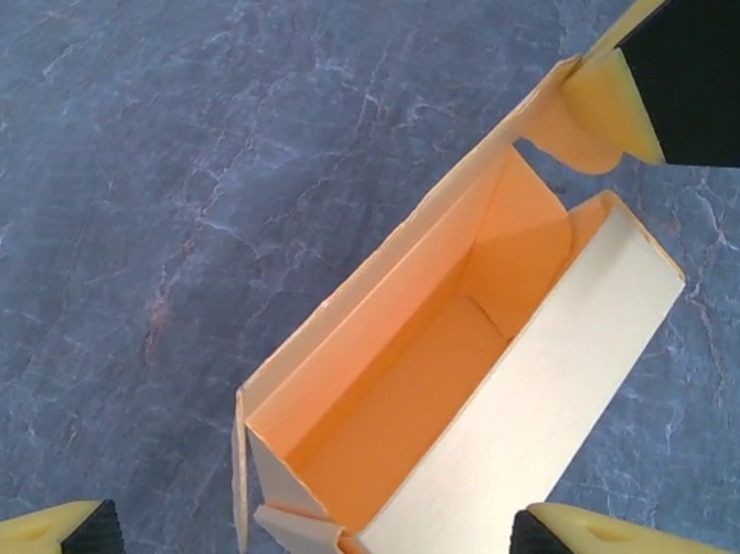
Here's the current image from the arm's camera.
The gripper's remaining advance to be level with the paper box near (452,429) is 0.063 m.
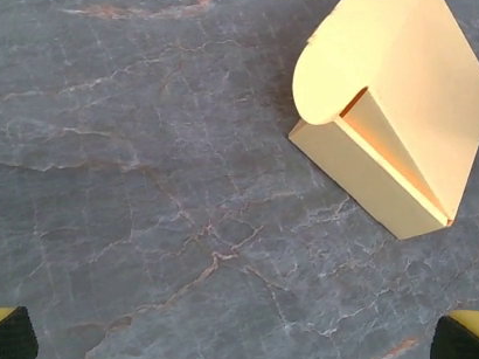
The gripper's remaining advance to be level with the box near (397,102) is 0.180 m.
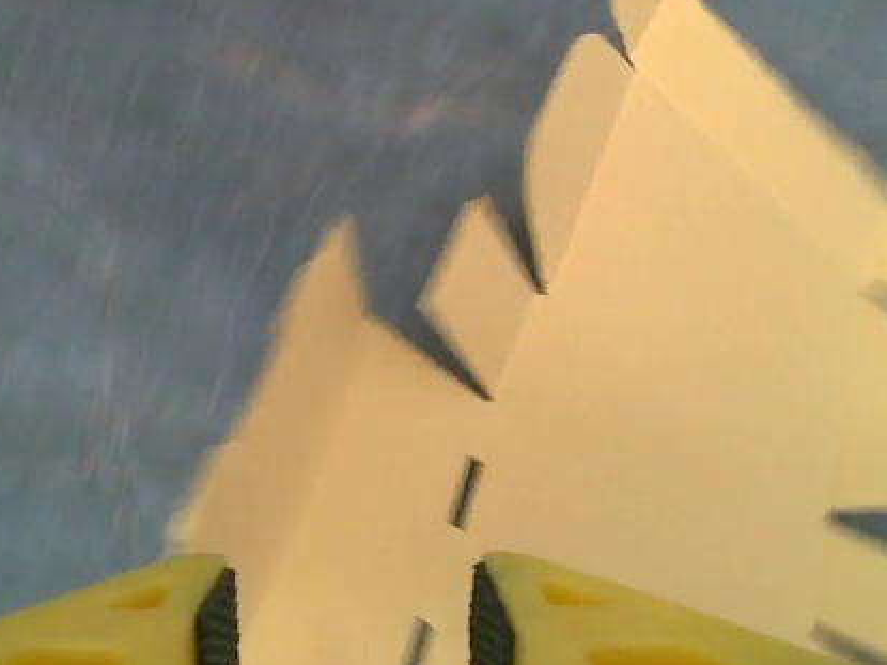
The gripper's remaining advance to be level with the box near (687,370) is 0.195 m.
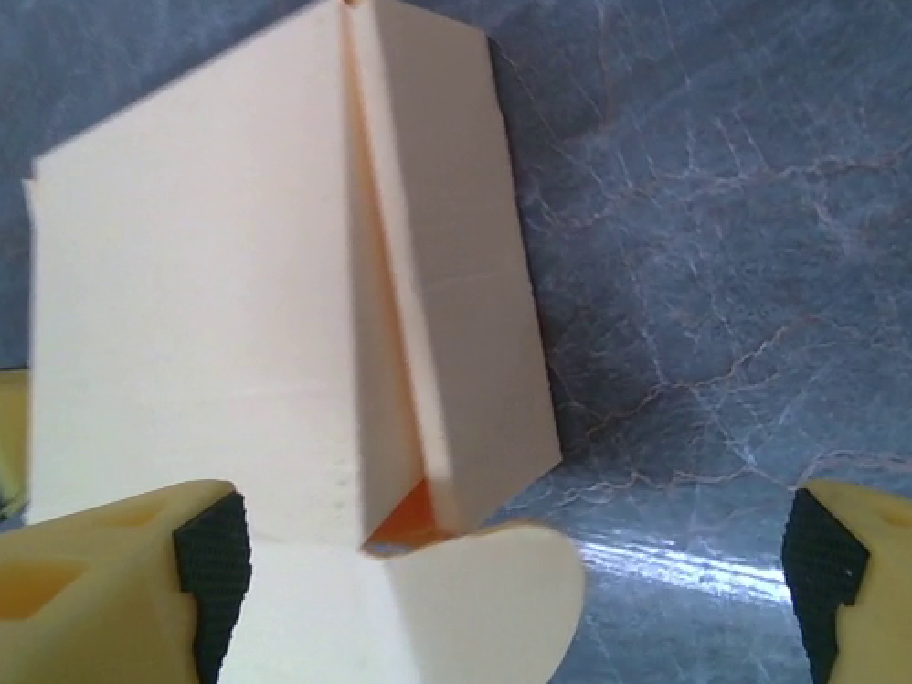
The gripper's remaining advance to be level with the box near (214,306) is 0.060 m.
